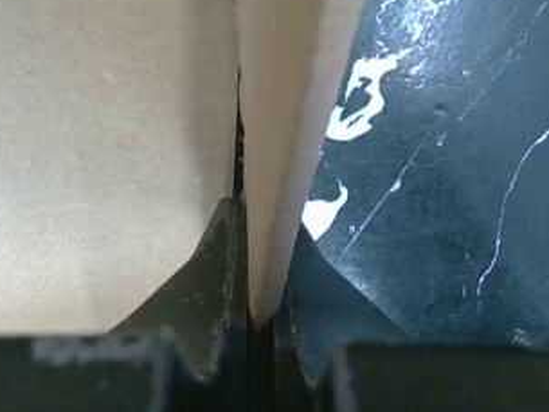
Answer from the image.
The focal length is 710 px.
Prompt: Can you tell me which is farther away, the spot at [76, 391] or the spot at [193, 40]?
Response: The spot at [193, 40] is the more distant one.

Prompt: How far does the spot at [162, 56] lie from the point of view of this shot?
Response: It's 12.5 centimetres away.

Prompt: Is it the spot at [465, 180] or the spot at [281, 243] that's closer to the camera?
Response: The spot at [281, 243] is in front.

